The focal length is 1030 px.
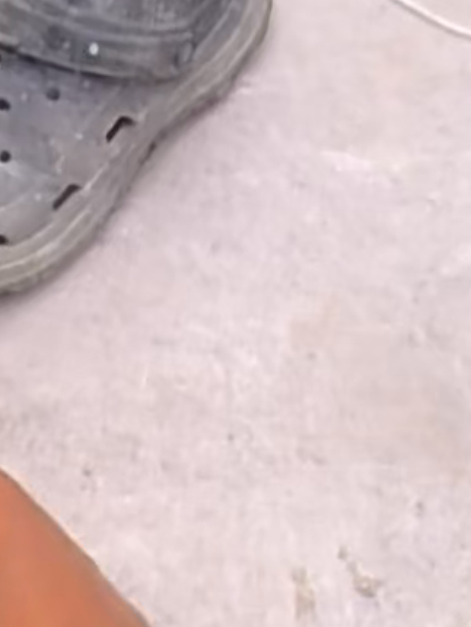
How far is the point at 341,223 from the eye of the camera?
48.2cm

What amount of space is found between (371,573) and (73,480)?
0.125m

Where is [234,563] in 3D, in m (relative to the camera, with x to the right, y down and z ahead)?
(0.000, 0.097, 0.419)

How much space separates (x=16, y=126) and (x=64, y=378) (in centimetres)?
11.0

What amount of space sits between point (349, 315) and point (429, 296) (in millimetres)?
38

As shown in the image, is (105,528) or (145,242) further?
(145,242)

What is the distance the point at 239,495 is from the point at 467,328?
0.124 meters

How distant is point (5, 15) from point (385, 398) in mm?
227

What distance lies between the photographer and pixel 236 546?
42.2 centimetres

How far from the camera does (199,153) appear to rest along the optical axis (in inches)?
19.42

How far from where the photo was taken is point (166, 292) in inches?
18.31

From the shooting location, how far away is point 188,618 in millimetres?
409

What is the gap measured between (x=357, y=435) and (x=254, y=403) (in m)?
0.046

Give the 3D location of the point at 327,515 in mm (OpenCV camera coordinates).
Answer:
(37, 80, 424)

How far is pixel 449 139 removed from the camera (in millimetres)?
499

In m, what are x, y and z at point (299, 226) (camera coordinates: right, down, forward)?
(0.030, -0.041, 0.482)

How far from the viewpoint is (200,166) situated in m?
0.491

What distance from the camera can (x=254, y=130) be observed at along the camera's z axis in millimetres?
500

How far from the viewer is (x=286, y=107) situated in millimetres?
503
